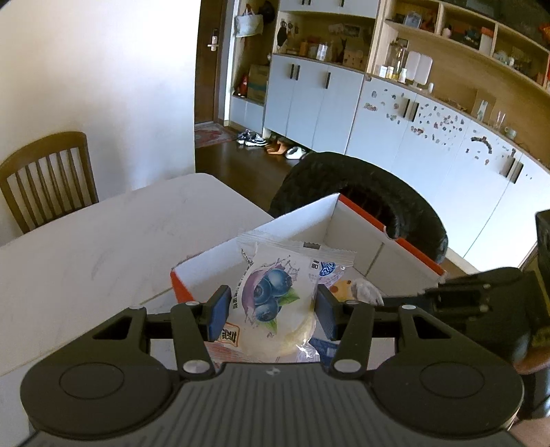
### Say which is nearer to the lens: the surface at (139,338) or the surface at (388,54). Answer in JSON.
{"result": "surface at (139,338)"}

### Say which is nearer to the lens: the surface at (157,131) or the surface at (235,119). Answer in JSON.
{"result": "surface at (157,131)"}

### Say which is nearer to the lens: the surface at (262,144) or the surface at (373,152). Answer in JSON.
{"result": "surface at (373,152)"}

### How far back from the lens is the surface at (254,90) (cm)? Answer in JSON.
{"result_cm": 240}

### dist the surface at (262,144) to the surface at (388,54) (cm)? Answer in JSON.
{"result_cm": 151}

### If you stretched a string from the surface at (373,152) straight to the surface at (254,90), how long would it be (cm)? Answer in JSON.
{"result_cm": 142}

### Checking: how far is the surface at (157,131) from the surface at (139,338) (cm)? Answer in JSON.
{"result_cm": 122}

